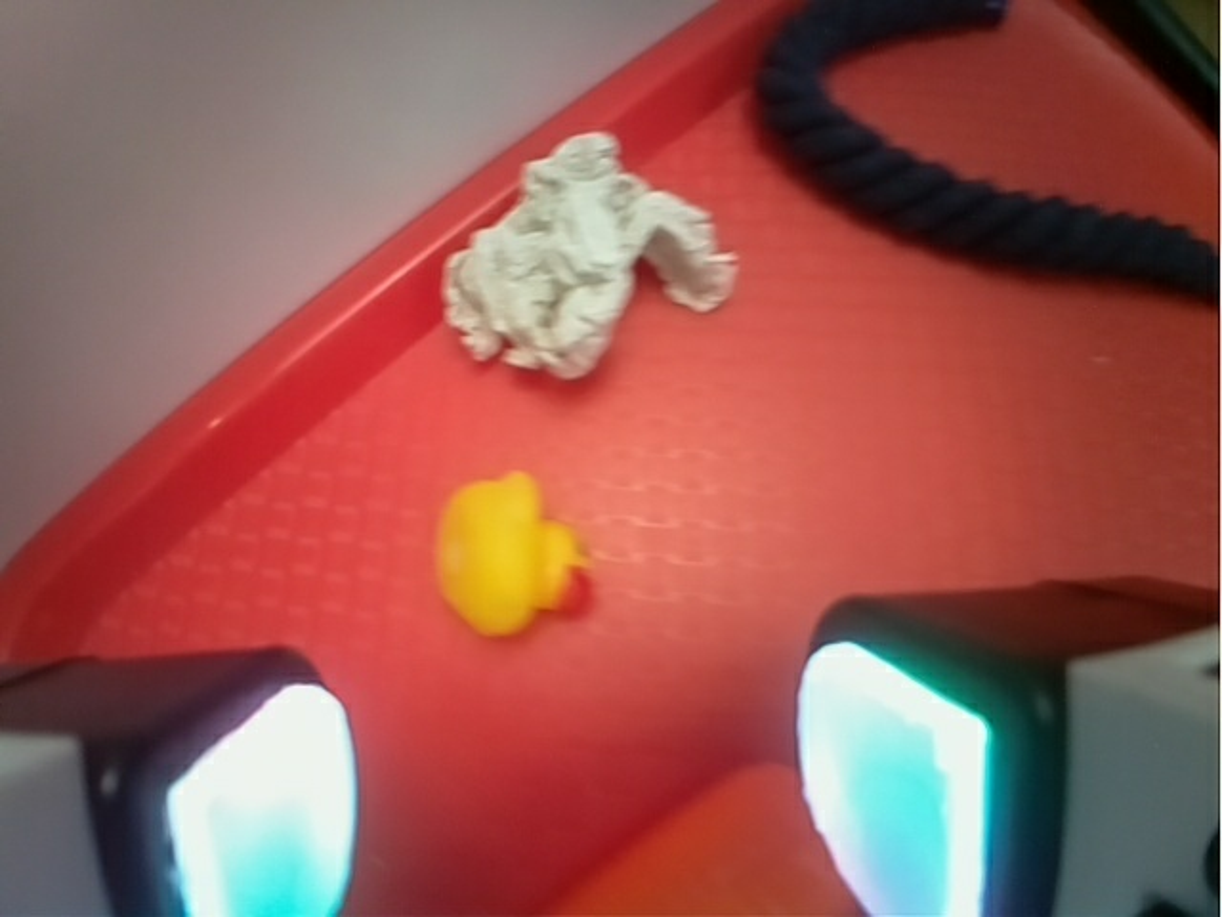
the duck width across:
2.9 centimetres
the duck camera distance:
12.2 centimetres
